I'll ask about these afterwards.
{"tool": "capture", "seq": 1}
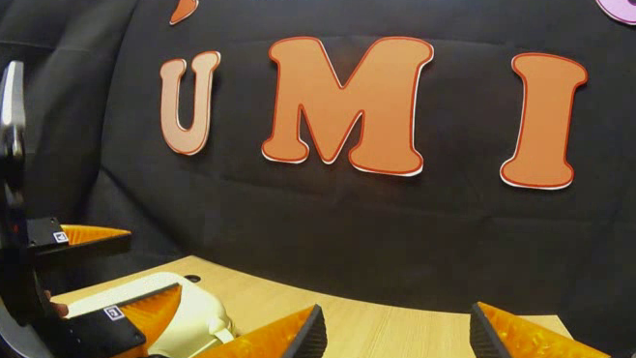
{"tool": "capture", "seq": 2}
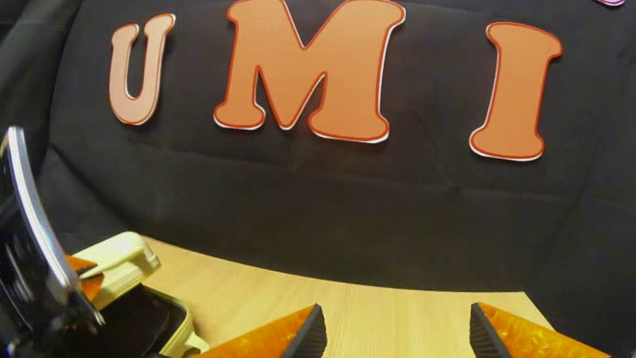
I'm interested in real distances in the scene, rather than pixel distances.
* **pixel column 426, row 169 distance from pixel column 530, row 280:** 42 centimeters.
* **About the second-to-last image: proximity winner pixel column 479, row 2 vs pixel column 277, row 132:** Pixel column 479, row 2.
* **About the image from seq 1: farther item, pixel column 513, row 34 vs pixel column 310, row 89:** Pixel column 310, row 89.
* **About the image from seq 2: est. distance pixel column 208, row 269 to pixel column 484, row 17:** 87 centimeters.
